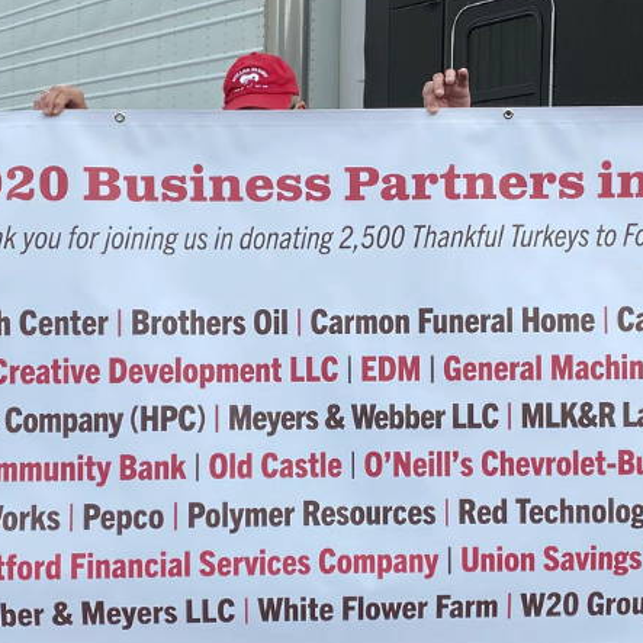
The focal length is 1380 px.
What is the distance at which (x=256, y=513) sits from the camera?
125 inches

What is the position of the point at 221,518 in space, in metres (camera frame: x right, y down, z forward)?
(-0.23, 0.45, 3.17)

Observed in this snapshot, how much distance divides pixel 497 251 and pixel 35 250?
106cm

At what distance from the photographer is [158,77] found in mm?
5877

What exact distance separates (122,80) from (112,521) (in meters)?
3.43

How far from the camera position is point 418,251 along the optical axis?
3195 mm

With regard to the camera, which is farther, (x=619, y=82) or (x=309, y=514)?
(x=619, y=82)

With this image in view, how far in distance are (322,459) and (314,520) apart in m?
0.14

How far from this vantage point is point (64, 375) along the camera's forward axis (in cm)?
317

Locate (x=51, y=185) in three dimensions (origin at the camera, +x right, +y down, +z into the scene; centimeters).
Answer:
(-62, -31, 321)

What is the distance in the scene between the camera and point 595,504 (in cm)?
316

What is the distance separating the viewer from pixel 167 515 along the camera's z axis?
125 inches

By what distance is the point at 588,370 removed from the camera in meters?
3.16

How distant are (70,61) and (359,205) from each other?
3952 millimetres

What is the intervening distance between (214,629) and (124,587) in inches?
9.0

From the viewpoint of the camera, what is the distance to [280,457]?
3.18 meters

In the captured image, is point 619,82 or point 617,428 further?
point 619,82

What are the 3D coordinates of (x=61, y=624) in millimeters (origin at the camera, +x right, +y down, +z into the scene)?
(-595, 696, 3164)

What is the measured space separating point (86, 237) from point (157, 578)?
80 cm

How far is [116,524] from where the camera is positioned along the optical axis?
10.4 ft
